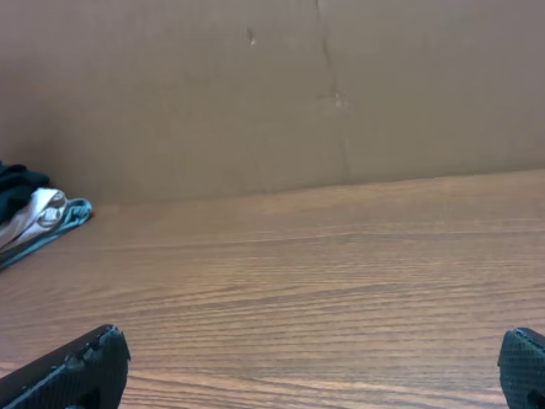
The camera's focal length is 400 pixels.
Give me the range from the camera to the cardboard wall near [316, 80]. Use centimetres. 57 centimetres
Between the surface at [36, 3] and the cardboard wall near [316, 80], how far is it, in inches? 17 inches
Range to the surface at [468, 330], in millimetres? 318 millimetres
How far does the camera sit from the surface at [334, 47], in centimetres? 54 centimetres
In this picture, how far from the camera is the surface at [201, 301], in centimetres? 45 centimetres
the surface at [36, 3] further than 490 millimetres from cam yes
